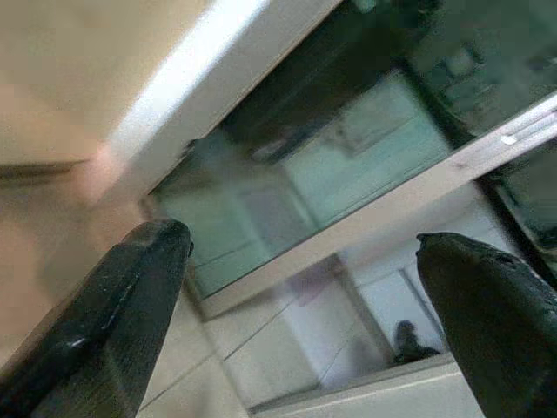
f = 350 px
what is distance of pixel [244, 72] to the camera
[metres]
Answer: 0.714 metres
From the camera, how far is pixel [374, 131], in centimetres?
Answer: 79.6 centimetres
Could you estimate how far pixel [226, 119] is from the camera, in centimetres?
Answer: 91.1 centimetres
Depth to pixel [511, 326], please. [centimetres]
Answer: 6.7 centimetres
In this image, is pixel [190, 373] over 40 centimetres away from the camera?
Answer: yes
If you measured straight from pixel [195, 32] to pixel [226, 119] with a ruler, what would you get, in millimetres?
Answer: 314 millimetres
